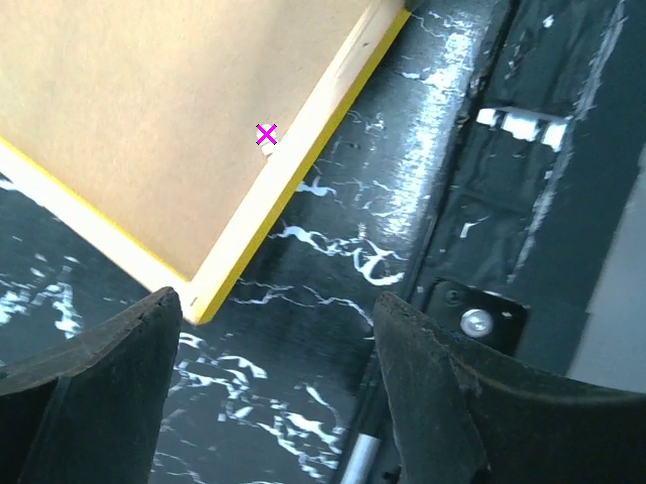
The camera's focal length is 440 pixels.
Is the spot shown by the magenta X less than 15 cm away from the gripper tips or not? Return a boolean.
True
